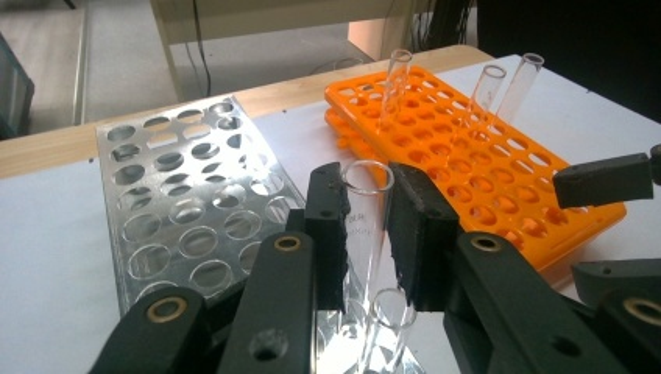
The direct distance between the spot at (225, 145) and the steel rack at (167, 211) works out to 6.1 cm.
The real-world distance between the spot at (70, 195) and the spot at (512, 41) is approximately 140.5 cm.
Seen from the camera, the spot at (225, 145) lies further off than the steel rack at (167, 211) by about 4.2 cm.
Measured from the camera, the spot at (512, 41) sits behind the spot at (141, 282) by 107.5 cm.
